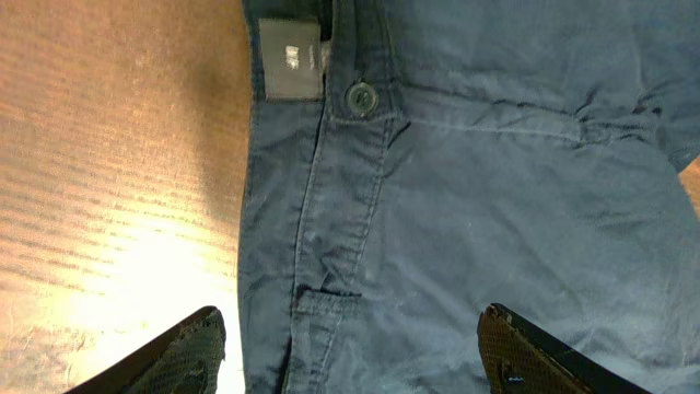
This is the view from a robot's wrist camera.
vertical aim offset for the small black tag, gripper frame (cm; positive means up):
6.6
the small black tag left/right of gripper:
left
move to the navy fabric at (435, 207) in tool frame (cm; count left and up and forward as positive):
(-5.4, -3.5, 13.4)
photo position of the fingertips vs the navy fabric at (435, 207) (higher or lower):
lower
